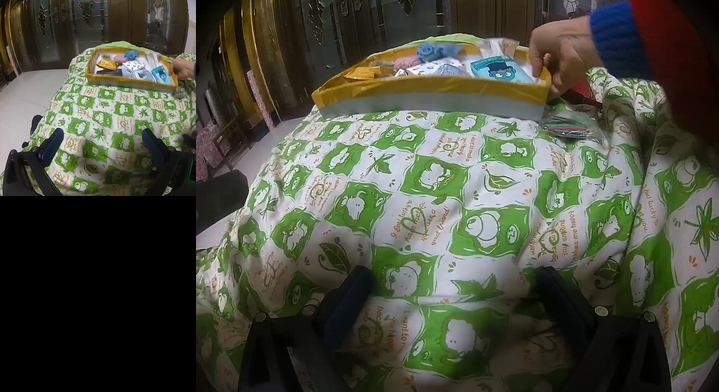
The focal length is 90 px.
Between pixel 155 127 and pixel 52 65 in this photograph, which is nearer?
pixel 155 127

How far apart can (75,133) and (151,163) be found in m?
0.159

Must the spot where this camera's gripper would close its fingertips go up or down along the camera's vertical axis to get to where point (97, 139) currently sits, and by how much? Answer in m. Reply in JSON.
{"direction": "down", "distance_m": 0.037}

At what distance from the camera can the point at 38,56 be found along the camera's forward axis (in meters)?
1.402

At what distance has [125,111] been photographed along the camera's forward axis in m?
0.206

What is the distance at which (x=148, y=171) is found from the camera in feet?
0.341

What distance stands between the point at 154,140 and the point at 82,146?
0.118 m

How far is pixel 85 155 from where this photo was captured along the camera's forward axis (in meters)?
0.136

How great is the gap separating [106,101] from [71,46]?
1277 millimetres

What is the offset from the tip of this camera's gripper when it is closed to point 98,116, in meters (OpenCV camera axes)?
(-0.005, 0.001, 0.070)

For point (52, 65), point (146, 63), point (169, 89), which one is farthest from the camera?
point (52, 65)

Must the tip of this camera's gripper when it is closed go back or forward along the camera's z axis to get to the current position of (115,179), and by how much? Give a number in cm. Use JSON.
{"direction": "back", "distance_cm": 2.6}

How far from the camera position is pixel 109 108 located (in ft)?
0.702

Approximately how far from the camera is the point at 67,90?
0.277 m

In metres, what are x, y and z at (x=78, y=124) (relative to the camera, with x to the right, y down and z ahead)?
(-0.040, 0.055, 0.185)

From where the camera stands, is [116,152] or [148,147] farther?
[116,152]

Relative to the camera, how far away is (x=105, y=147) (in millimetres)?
150

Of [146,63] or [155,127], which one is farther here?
[146,63]

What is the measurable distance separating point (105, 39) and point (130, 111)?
1.096 meters

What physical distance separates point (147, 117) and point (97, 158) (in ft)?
0.462

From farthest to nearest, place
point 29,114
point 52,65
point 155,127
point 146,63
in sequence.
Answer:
point 52,65 > point 29,114 > point 146,63 > point 155,127

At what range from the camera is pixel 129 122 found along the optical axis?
0.187 meters

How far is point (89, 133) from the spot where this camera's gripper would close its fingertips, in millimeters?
52

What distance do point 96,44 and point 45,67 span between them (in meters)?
1.136

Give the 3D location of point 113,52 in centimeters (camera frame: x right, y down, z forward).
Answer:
(7.1, -22.1, 41.0)

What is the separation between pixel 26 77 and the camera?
150.5cm

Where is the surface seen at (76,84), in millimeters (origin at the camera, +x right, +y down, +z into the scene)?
(-65, -41, 274)
